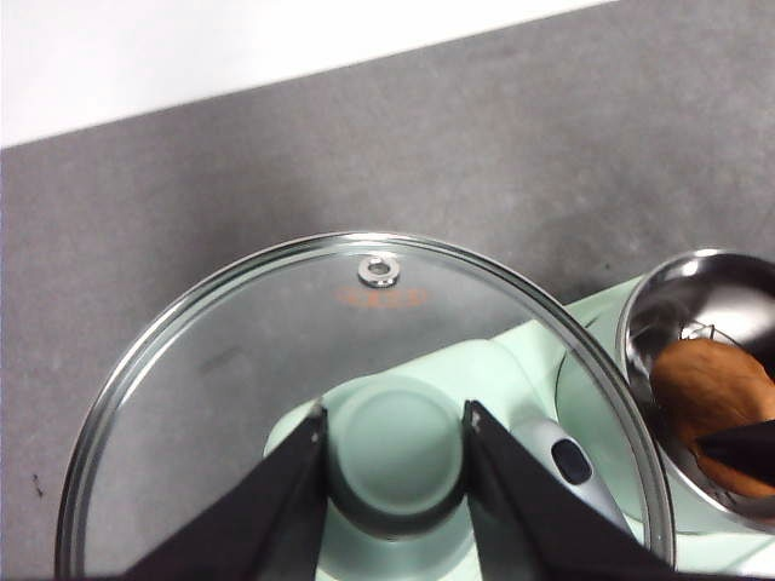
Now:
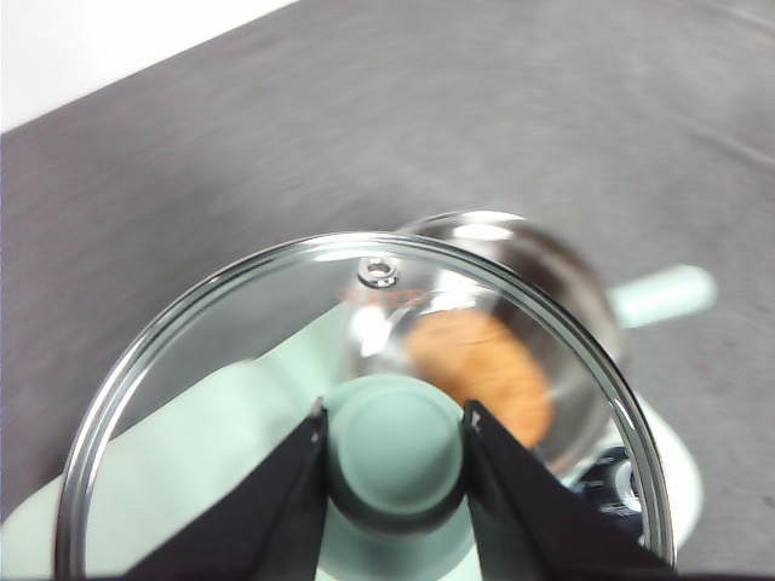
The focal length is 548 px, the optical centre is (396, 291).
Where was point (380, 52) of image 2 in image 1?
[612, 80]
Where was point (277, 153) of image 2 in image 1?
[504, 154]
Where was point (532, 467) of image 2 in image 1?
on the gripper
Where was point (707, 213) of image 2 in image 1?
out of view
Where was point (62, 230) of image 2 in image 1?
[308, 181]
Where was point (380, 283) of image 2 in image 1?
moved
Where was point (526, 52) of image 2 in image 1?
[753, 110]
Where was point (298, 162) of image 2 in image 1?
[521, 167]
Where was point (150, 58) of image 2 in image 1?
[404, 43]
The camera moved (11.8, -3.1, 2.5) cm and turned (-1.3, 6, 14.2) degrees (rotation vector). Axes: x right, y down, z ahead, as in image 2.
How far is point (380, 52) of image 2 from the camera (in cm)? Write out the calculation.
In image 1: (612, 80)
Lens distortion: small
With the camera's turn undone = (612, 80) rotated by (1.3, -6, -14.2) degrees = (493, 33)
Shift in x = 493 - 380 = 113 px
Pixels from centre = 493 - 396 = 97 px
Depth = (focal length * move right - pixels from centre * move ahead) / shift = (548 * 11.8 - 97 * 2.5) / 113 = (6466.4 - 242.5) / 113 = 6223.9 / 113 = 55.1 cm
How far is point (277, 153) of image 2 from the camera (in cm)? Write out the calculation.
In image 1: (504, 154)
Lens distortion: small
With the camera's turn undone = (504, 154) rotated by (1.3, -6, -14.2) degrees = (408, 127)
Shift in x = 408 - 277 = 131 px
Pixels from centre = 408 - 396 = 12 px
Depth = (focal length * move right - pixels from centre * move ahead) / shift = (548 * 11.8 - 12 * 2.5) / 131 = (6466.4 - 30) / 131 = 6436.4 / 131 = 49.1 cm
